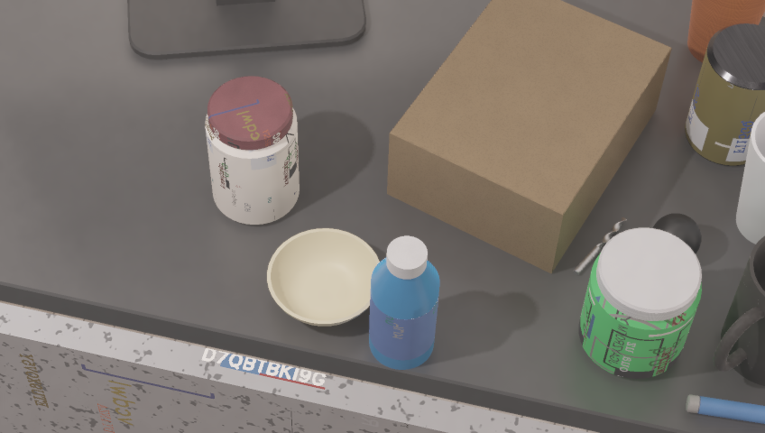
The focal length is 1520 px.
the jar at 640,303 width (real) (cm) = 8.2
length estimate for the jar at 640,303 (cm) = 12.1
